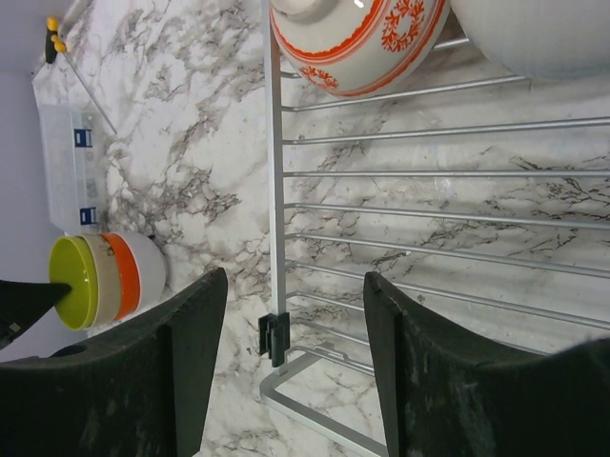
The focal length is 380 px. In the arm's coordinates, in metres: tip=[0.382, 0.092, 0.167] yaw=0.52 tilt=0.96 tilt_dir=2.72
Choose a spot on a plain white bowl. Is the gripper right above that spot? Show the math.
Plain white bowl: at (149, 259)
Spot straight below the gripper: (438, 232)
Gap right in the picture ~ -0.351 m
Gap up in the picture ~ -0.058 m
Picture right, in the arm's axes = (cos(yaw), sin(yaw)) = (cos(0.52), sin(0.52)) = (0.868, 0.497)
Picture up, in the arm's axes = (-sin(yaw), cos(yaw)) = (-0.497, 0.868)
Move = gap right * picture right + gap up * picture up = -0.351 * (0.868, 0.497) + (-0.058) * (-0.497, 0.868) = (-0.276, -0.225) m
New position = tip + move = (0.382, 0.092) + (-0.276, -0.225) = (0.106, -0.133) m
Distance to move = sqrt((-0.276)**2 + (-0.225)**2) = 0.356 m
Lined up (within 0.02 m)? 0.356 >= 0.02, so no
